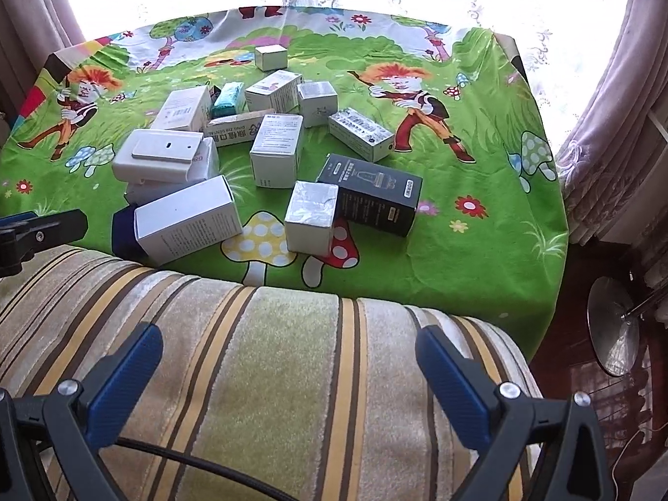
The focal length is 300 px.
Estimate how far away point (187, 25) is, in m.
0.583
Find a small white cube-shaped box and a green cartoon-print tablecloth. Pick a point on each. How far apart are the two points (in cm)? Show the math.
Small white cube-shaped box: pixel (311, 217), depth ≈ 21.1 cm
Green cartoon-print tablecloth: pixel (481, 249), depth ≈ 22.9 cm
Offset across the image ≈ 15.6 cm
Depth offset = 22.9 − 21.1 = 1.8 cm
Distance = √(offset across the image² + depth offset²) = √(15.6² + 1.8²) = 15.7 cm
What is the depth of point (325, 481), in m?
0.094
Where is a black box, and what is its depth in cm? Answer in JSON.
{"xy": [375, 193], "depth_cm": 22.5}
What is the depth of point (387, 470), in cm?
9.4
